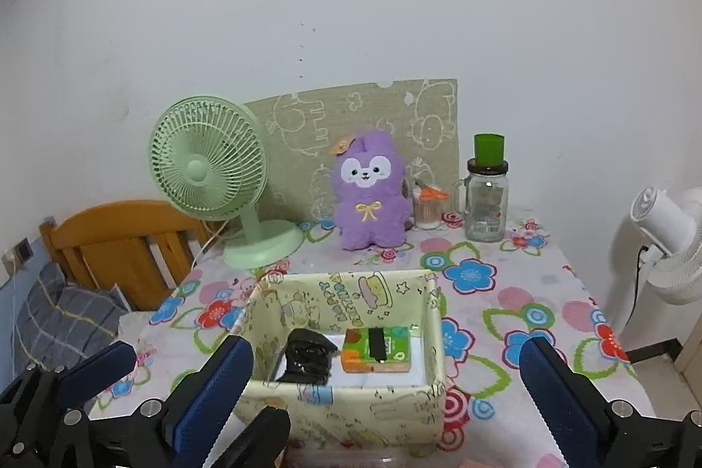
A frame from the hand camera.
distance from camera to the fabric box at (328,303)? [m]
Estimated at 0.357 m.

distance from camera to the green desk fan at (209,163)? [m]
Estimated at 0.416 m.

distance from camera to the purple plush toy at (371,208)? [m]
Estimated at 0.553 m.

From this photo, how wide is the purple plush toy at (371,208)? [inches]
Something like 4.7 in.

